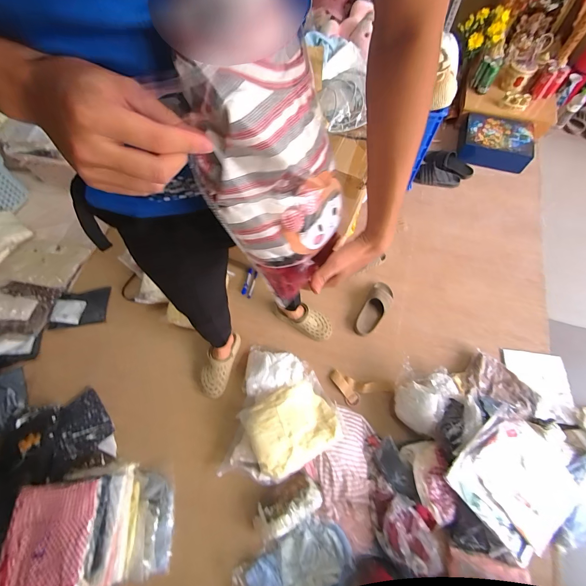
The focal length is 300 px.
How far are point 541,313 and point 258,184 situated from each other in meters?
1.41

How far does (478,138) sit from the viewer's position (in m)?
1.56

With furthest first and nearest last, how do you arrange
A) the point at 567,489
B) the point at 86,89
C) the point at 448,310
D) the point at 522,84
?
the point at 522,84 > the point at 448,310 > the point at 567,489 > the point at 86,89

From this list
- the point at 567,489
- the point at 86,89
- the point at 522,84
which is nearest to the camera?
the point at 86,89

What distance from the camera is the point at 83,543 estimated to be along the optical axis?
0.80 m

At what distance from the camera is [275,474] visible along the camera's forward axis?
96.3 centimetres

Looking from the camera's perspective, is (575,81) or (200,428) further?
(575,81)

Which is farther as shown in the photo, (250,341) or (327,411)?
(250,341)

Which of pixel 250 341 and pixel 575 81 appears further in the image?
pixel 575 81

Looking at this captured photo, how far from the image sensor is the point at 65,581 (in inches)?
29.60

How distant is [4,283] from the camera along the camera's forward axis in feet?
4.26

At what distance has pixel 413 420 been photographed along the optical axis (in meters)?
1.02

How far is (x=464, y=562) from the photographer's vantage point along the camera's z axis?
0.91m

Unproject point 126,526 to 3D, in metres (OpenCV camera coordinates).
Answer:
(-0.495, 0.696, 0.899)

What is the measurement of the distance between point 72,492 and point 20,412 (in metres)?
0.50

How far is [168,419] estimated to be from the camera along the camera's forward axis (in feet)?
3.71

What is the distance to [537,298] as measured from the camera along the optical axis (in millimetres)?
1268

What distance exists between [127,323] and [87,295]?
233 mm

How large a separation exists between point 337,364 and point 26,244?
5.085 feet

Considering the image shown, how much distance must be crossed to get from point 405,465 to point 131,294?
1270 millimetres

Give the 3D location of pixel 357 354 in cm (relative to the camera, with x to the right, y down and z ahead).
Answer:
(26.5, 24.9, 121.6)

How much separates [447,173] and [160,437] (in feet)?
5.90

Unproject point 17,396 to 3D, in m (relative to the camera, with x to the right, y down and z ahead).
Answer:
(-1.044, 0.391, 1.133)
